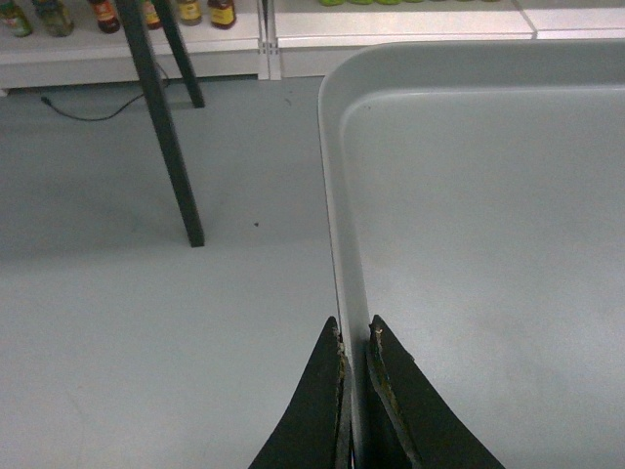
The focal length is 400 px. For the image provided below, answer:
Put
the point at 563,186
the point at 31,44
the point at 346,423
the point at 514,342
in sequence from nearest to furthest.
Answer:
1. the point at 346,423
2. the point at 514,342
3. the point at 563,186
4. the point at 31,44

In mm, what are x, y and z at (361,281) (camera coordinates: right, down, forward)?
(12, 11, 112)

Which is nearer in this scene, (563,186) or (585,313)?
(585,313)

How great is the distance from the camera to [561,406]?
96mm

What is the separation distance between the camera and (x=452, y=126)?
148mm

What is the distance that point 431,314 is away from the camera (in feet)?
0.35

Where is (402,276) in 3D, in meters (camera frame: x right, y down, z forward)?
(0.024, 0.010, 0.114)

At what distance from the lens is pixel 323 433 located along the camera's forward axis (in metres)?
0.07

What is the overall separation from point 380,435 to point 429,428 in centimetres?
2.0

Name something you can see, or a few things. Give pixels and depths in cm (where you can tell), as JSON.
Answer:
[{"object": "tray", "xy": [488, 244], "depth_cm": 12.1}, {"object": "grey floor", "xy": [126, 323]}]

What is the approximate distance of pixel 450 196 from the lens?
0.13 meters

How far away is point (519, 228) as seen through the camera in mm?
125

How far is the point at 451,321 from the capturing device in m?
0.11

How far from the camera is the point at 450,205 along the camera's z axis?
0.423 feet

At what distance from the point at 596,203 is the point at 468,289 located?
6.0cm

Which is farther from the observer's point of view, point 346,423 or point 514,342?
point 514,342

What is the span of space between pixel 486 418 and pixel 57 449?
98.4 centimetres

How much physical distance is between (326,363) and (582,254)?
0.09m
